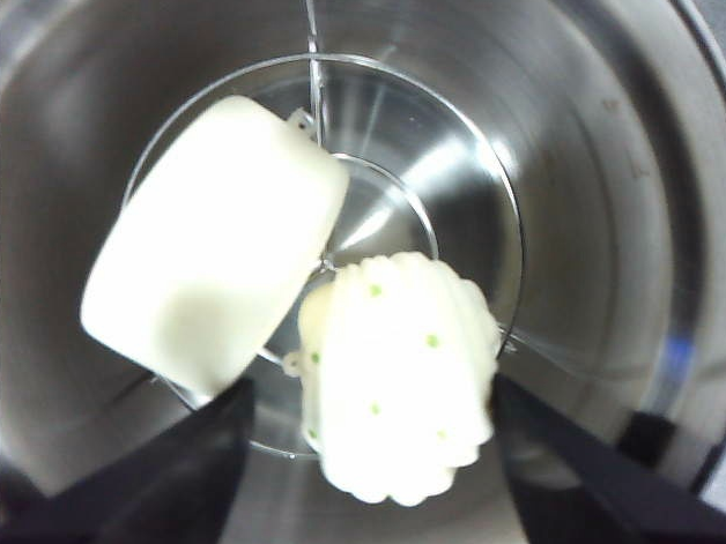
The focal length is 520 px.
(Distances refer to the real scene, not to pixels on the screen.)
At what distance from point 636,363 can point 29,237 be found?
13.2 centimetres

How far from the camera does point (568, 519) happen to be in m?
0.084

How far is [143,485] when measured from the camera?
3.07 inches

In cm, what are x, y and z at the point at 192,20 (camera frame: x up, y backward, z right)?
(5.7, -11.9, -3.8)

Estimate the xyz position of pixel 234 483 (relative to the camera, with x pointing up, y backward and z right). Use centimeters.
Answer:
(-4.4, -11.0, -2.7)

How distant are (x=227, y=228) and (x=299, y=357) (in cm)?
3.9

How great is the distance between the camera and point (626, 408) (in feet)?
0.382

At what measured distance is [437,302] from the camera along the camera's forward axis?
11.3 centimetres

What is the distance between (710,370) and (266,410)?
13.0cm

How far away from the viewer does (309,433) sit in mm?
118

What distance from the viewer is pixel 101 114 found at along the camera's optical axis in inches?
4.58

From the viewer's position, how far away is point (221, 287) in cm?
10.4

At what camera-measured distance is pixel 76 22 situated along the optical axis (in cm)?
10.4

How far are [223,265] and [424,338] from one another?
0.044 meters

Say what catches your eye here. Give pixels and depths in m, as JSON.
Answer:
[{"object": "ridged green-specked bun", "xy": [398, 373], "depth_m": 0.109}, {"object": "smooth rounded bun", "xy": [213, 282], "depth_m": 0.104}]
